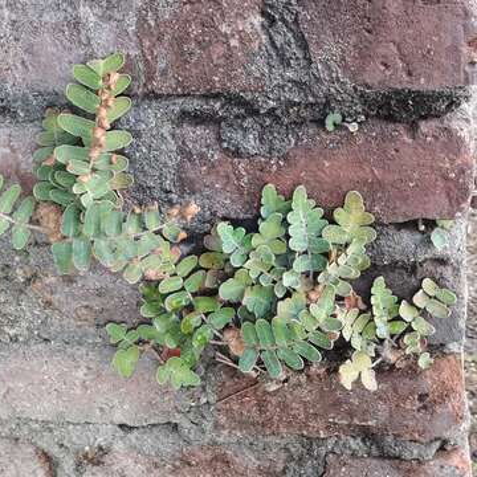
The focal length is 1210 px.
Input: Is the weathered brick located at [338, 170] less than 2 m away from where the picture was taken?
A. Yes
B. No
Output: A.
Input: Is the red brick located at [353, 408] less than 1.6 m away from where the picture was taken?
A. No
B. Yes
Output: B.
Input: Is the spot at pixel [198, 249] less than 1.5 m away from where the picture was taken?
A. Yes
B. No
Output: A.
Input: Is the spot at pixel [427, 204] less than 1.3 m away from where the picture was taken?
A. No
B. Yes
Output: B.
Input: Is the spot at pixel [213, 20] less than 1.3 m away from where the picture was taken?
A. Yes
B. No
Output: A.
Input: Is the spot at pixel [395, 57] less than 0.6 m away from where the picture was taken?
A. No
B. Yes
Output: A.
